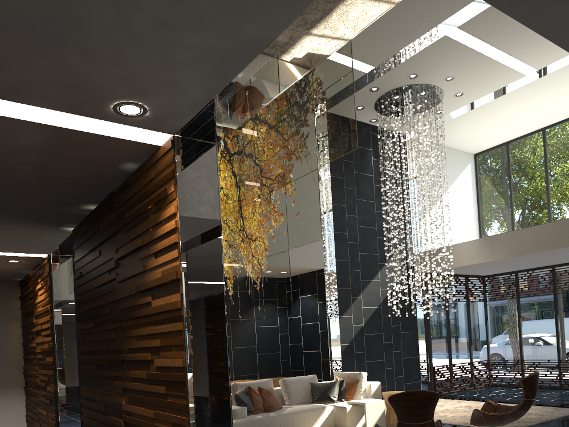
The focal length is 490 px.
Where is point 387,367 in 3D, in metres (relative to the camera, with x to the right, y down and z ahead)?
(2.18, 3.19, 9.92)

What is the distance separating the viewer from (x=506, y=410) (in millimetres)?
5649

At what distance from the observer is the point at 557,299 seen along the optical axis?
10917 mm

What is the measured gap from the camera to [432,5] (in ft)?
25.1

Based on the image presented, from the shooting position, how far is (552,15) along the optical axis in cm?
243

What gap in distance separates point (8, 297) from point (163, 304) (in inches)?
273

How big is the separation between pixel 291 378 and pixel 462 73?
20.0 ft

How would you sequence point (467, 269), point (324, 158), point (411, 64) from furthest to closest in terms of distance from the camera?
point (467, 269) → point (411, 64) → point (324, 158)

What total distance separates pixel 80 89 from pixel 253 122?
2346 mm

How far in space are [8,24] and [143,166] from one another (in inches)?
60.8

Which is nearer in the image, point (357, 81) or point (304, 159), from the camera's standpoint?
point (304, 159)

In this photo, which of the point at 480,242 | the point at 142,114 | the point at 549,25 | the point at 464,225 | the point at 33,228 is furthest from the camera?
the point at 464,225

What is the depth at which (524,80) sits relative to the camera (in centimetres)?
980

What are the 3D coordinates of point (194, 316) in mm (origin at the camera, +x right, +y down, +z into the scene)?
(-584, 653, 3109)

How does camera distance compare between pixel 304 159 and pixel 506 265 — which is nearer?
pixel 304 159

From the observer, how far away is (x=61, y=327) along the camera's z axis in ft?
21.5

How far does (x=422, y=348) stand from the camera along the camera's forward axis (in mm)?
10671

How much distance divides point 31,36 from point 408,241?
775 centimetres

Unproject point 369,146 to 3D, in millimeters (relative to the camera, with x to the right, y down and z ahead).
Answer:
(1803, -1353, 11038)

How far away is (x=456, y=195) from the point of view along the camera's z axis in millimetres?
12539

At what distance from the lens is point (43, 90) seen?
9.06 ft

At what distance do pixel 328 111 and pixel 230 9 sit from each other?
1.89 metres
